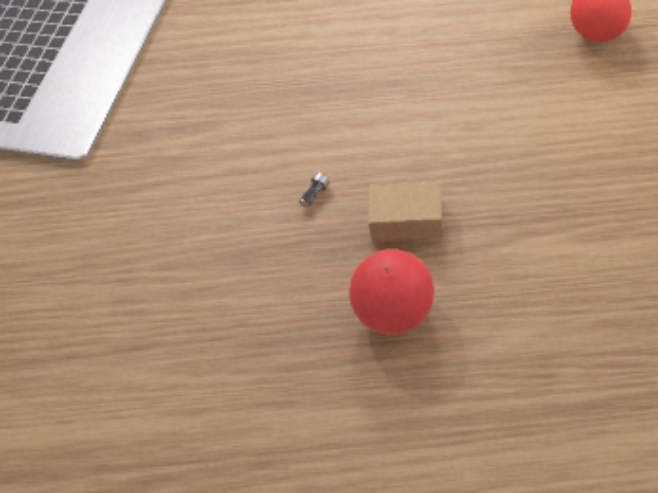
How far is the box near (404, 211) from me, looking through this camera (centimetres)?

about 105.1 cm

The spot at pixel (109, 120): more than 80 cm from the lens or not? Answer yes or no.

yes

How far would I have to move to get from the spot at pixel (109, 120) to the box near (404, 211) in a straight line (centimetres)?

about 37.7 cm

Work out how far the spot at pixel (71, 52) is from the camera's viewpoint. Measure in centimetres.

about 126.8 cm

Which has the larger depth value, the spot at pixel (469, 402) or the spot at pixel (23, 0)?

the spot at pixel (23, 0)

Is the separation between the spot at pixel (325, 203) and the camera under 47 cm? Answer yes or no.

no

